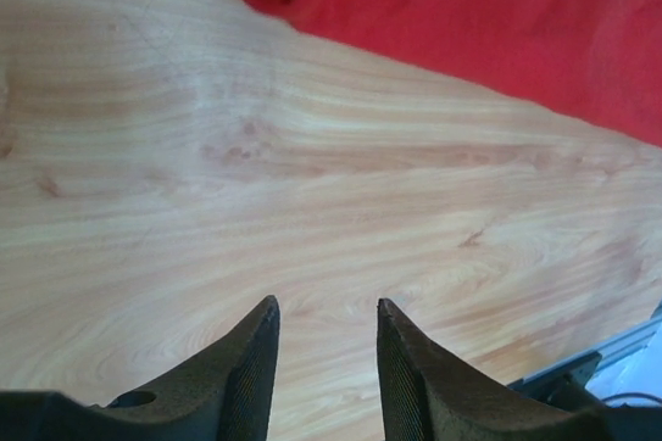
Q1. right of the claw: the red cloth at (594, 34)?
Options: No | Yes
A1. Yes

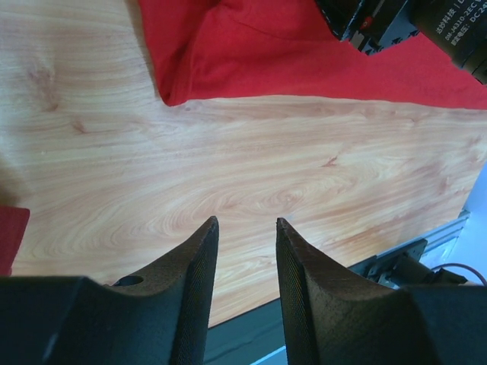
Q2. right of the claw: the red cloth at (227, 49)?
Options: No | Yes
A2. No

